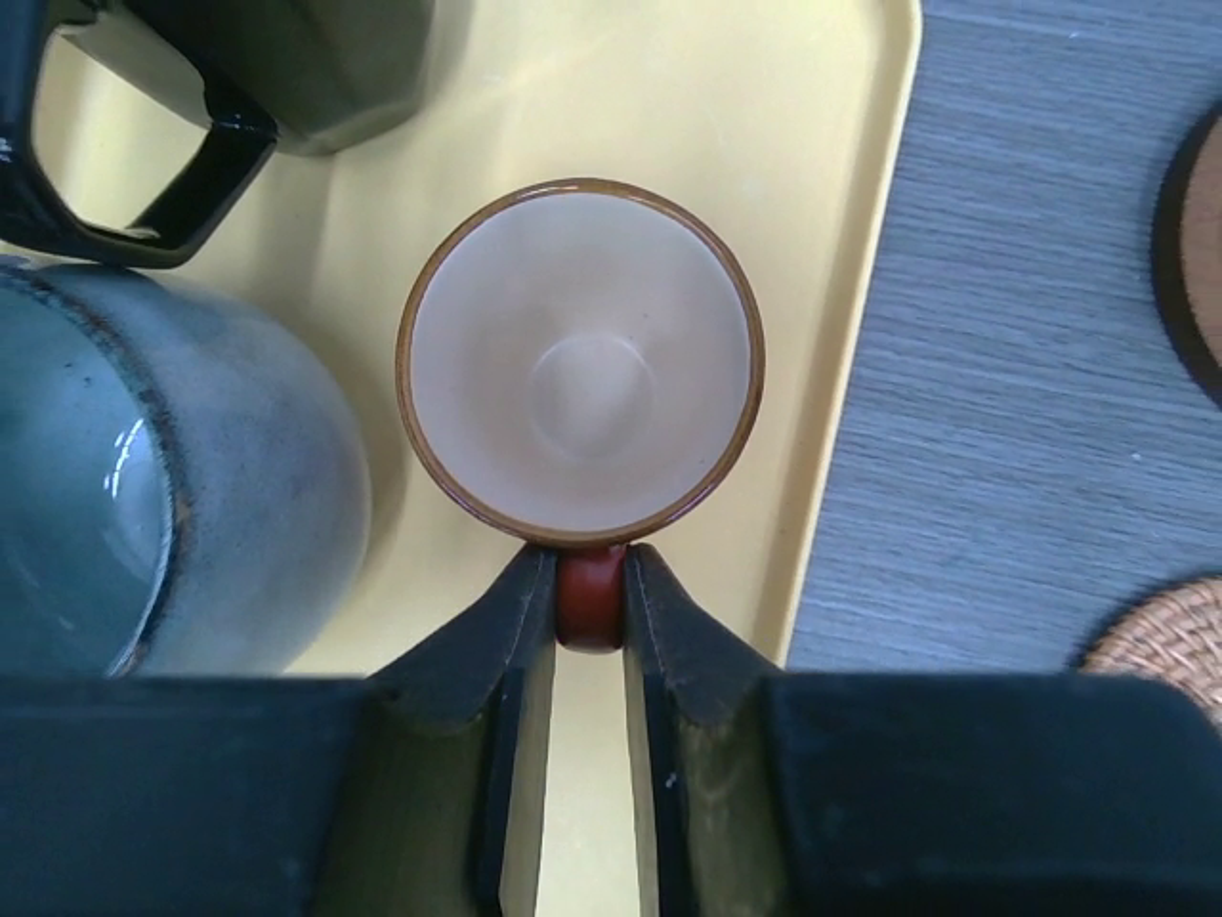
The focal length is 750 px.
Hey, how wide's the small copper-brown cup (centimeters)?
Close to 6.2cm.
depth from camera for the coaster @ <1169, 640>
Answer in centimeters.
Looks like 18.4cm.
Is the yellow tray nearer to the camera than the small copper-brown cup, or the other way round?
I'd say the small copper-brown cup.
